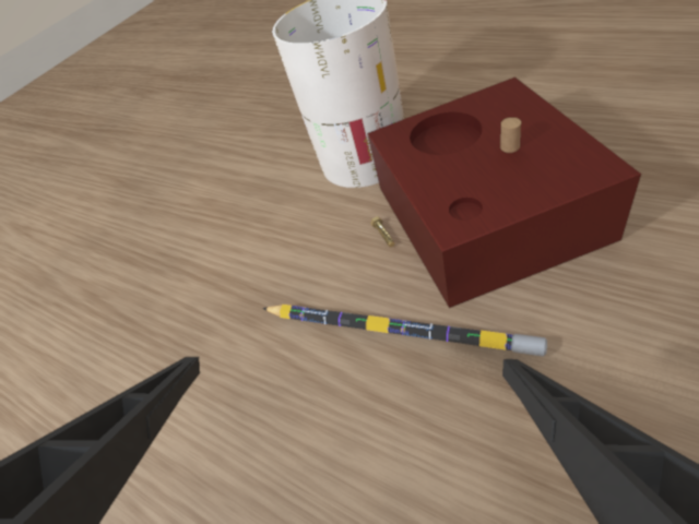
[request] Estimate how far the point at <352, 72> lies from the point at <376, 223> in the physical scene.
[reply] 0.082 m
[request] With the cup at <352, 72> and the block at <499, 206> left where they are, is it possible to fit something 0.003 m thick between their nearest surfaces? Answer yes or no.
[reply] yes
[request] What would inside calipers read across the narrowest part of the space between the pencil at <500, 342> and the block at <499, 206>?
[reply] 0.012 m
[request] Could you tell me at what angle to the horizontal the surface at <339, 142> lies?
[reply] 89°
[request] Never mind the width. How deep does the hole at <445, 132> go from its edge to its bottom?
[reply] 0.007 m
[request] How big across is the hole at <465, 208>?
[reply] 0.015 m
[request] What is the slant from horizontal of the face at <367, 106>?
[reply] 89°
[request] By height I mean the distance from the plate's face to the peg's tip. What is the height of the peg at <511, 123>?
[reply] 0.013 m
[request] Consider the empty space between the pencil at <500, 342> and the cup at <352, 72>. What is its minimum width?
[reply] 0.098 m
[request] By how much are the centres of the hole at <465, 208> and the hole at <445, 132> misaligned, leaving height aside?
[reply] 0.060 m
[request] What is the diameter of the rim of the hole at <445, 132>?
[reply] 0.038 m
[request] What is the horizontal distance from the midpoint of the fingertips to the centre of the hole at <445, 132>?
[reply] 0.153 m
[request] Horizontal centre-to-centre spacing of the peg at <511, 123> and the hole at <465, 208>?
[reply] 0.047 m
